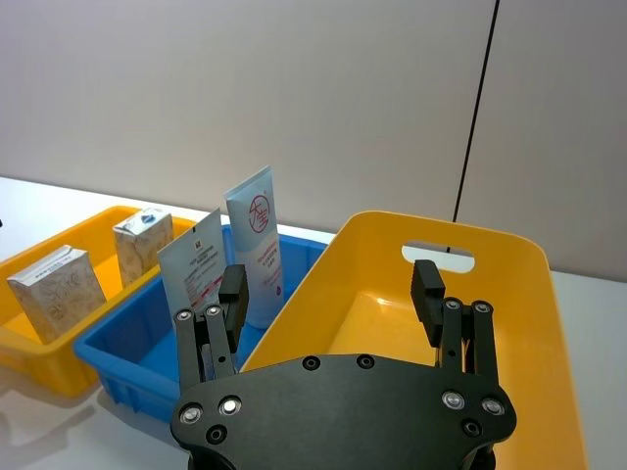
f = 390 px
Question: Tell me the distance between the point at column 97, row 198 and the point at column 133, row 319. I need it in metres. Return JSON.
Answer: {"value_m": 0.481}

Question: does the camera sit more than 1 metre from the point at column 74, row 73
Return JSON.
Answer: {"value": false}

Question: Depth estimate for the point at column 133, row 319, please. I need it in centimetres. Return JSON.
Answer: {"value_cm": 38.0}

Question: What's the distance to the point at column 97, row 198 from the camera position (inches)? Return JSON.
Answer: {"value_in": 29.9}

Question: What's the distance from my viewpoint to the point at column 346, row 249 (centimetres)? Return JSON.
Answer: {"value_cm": 43.1}

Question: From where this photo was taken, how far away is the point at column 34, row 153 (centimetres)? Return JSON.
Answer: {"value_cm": 78.9}

